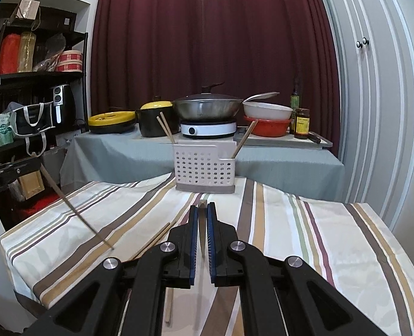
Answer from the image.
Along the viewing direction, how far away is the white perforated utensil holder at (205, 170), in cm?
Answer:
53.8
I'm trying to figure out if the spot at pixel (138, 91) or the grey-covered counter at (275, 164) is closer to the camera. Which?
Answer:
grey-covered counter at (275, 164)
The spot at pixel (131, 129) — depth, in cm?
Answer:
102.7
